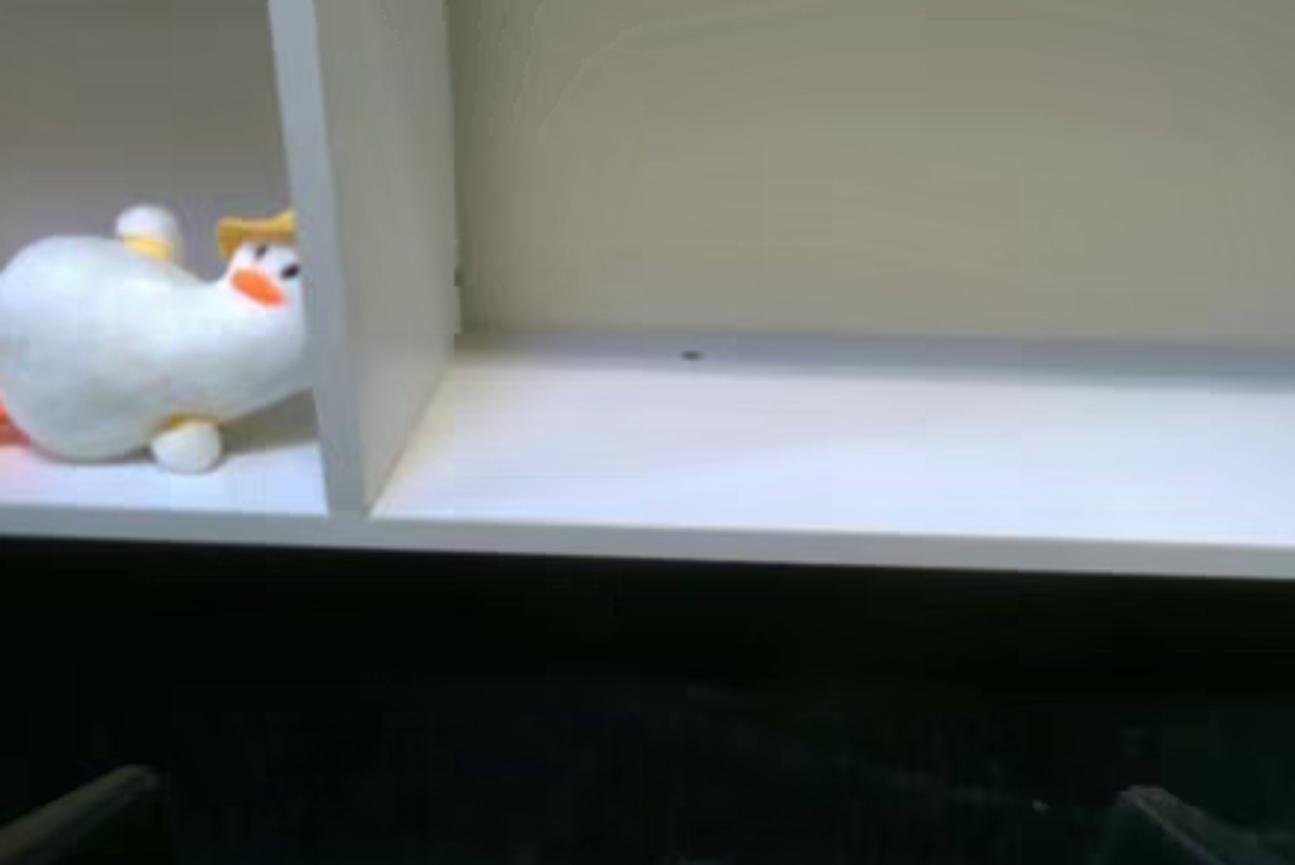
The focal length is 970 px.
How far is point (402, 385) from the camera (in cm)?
35.0
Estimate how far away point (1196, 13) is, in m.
0.417
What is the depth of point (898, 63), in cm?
42.8
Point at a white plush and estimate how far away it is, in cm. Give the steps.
Position in the image: (143, 355)
Endpoints: (141, 445), (147, 257)
Size in the image = sqrt((147 - 141)^2 + (445 - 257)^2) = 188 px
True size: about 6.5 cm
Depth = focal length * true size / size in the image = 970 * 6.5 / 188 = 33.5 cm
